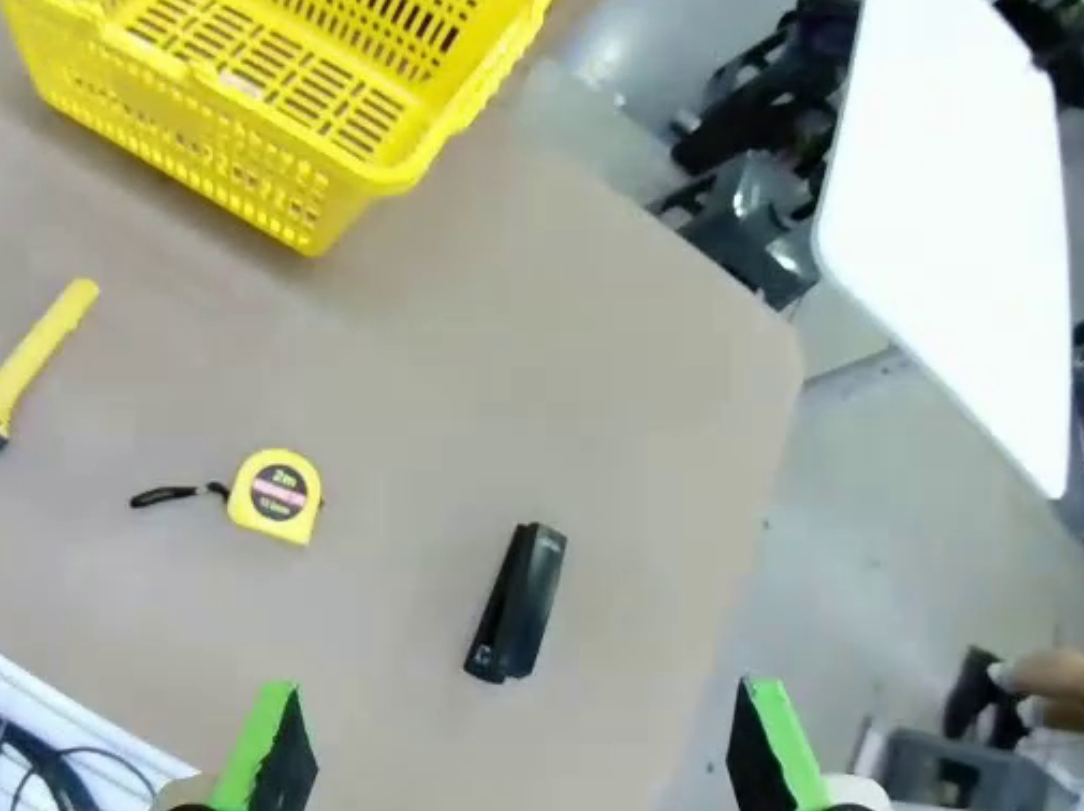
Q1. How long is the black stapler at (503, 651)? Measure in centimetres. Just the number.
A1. 11.7

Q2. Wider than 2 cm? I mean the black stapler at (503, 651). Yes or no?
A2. yes

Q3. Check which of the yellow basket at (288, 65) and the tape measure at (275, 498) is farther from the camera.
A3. yellow basket

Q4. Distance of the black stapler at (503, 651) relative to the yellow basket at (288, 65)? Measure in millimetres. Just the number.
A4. 499

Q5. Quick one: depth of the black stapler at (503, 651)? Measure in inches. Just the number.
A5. 20.5

